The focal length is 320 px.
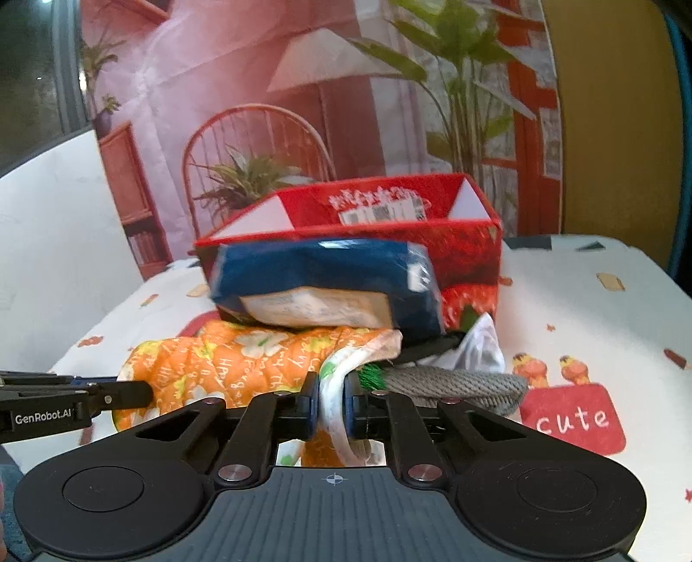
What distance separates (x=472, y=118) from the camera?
1.755 feet

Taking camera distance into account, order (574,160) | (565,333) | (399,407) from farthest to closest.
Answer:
(574,160) → (565,333) → (399,407)

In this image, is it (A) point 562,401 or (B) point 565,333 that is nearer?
(A) point 562,401

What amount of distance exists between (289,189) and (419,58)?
15.30 inches

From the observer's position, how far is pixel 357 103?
582 millimetres

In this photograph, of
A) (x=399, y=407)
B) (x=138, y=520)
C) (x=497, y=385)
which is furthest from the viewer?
(x=497, y=385)

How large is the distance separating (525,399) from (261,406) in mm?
243

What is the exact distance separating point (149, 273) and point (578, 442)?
1177 millimetres

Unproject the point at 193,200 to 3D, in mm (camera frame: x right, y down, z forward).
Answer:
(-382, -279, 802)

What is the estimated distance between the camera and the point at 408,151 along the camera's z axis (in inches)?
24.14

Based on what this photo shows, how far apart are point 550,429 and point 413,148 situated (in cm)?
58.5

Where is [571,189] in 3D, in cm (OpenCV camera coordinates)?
(51.7, -24.5, 53.0)

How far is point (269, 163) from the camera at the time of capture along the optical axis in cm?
70.0

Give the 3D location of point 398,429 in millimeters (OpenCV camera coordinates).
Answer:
(16, 30, 73)

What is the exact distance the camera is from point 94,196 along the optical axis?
934mm

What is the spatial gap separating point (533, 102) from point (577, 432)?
2.034 ft

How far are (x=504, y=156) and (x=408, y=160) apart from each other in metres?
0.209

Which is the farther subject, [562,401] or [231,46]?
[231,46]

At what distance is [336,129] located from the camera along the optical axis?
2.049 ft

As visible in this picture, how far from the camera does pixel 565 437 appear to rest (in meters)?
0.190

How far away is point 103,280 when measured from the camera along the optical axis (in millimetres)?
1031

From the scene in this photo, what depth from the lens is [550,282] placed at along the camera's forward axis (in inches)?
14.70
